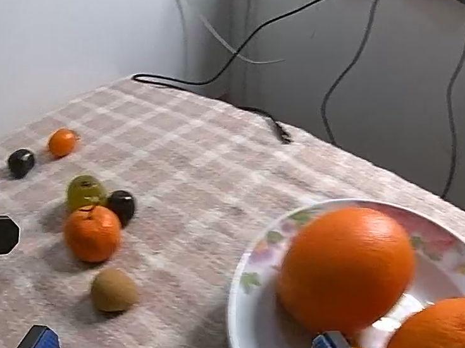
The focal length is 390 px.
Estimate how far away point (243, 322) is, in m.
0.184
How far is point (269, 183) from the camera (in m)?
0.309
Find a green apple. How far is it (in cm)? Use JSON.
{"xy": [86, 192], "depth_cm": 26.8}
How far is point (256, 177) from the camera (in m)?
0.315
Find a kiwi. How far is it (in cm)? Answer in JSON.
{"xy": [112, 289], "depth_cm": 21.6}
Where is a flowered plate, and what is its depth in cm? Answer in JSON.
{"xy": [464, 262], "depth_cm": 20.4}
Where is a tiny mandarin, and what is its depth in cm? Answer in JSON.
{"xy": [61, 142], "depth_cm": 33.8}
